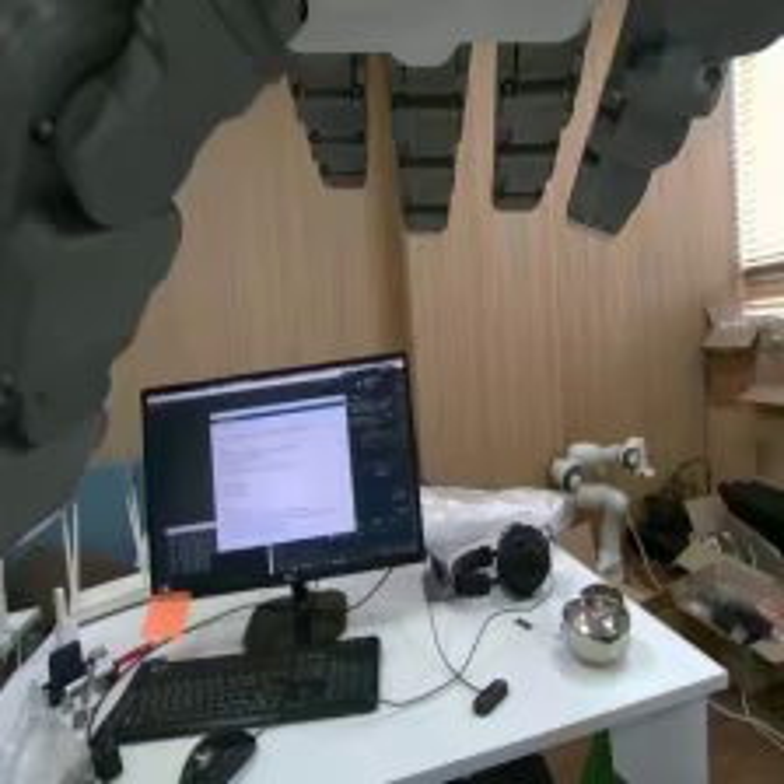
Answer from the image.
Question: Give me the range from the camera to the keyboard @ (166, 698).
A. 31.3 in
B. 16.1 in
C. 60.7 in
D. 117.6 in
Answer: A.

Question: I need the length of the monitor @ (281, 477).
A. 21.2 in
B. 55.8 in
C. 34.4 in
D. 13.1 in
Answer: A.

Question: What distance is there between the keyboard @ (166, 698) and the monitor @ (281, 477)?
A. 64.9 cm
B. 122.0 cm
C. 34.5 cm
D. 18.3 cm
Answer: C.

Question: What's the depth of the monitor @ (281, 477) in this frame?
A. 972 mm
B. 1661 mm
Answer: A.

